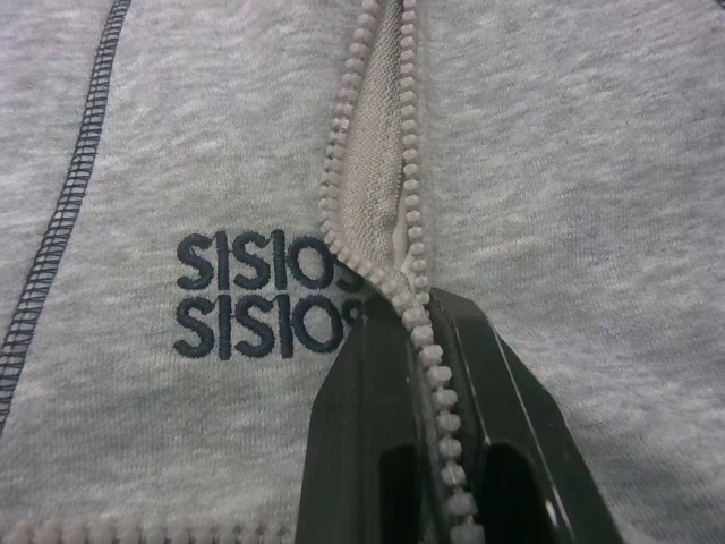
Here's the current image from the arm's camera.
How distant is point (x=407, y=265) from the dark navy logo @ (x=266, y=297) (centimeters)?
~3.1 centimeters
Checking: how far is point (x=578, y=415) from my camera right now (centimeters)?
~8.2 centimeters
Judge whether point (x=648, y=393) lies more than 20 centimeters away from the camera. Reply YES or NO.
NO
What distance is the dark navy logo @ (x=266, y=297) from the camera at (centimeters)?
~9.8 centimeters
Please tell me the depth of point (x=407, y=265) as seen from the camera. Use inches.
~3.7 inches
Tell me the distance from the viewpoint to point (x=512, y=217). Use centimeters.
~10.4 centimeters
